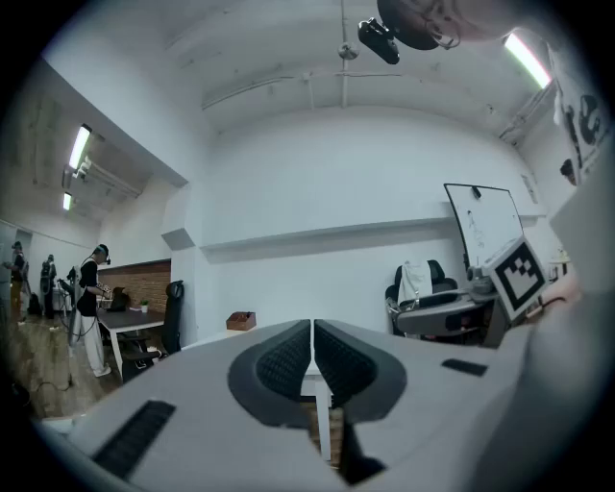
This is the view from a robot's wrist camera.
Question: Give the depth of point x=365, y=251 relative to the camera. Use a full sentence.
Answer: Along the camera's viewing axis, point x=365, y=251 is 115.1 cm out.

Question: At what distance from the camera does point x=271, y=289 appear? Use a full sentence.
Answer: Looking through the camera, point x=271, y=289 is about 117.9 cm away.

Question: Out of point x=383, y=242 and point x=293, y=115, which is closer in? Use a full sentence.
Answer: Of point x=383, y=242 and point x=293, y=115, the one in front from the camera's view is point x=383, y=242.

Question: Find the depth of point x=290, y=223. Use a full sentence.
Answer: Along the camera's viewing axis, point x=290, y=223 is 109.8 cm out.

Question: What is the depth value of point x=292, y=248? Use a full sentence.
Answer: The distance between the camera and point x=292, y=248 comes out to 123.5 cm.

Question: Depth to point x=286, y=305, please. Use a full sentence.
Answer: The range from the camera to point x=286, y=305 is 113.5 cm.

